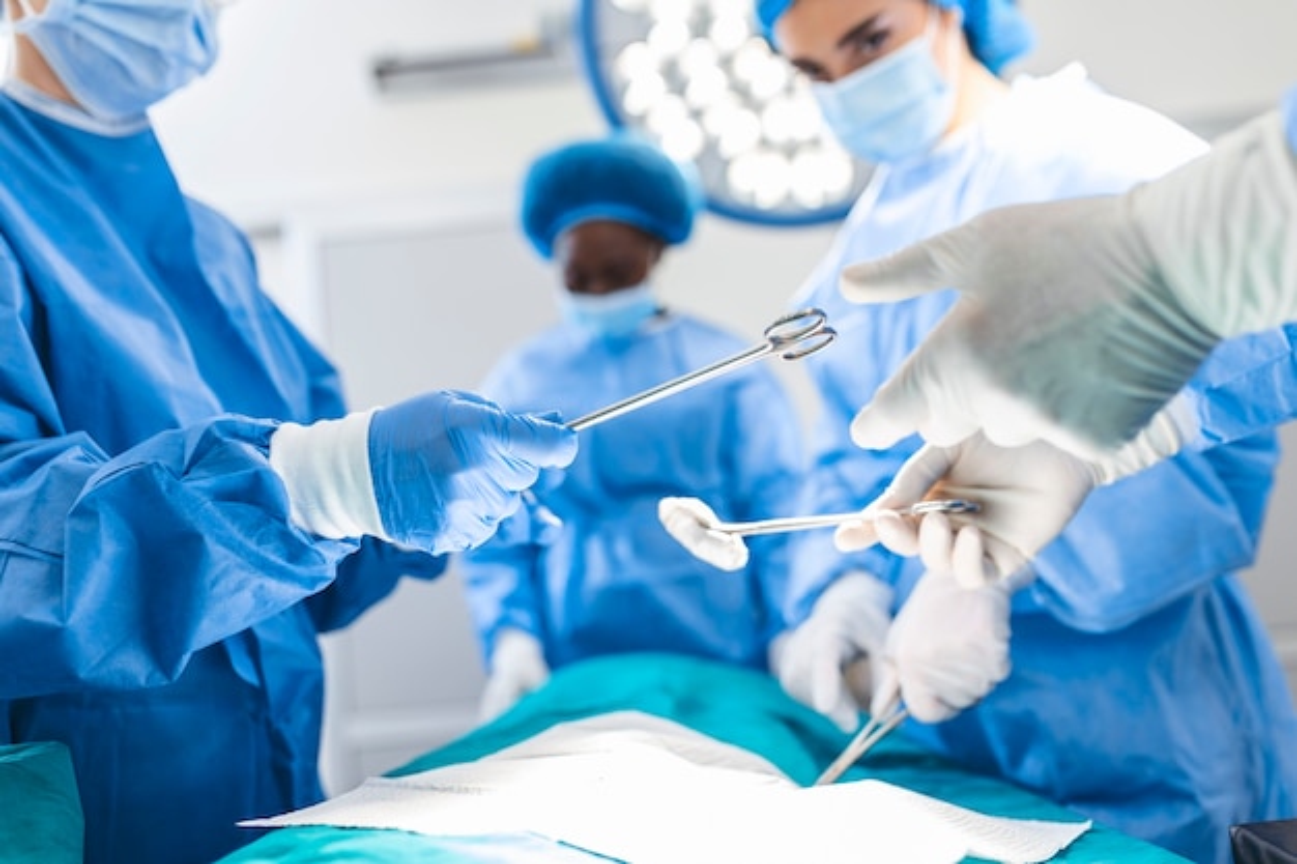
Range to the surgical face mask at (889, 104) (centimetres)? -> approximately 208 centimetres
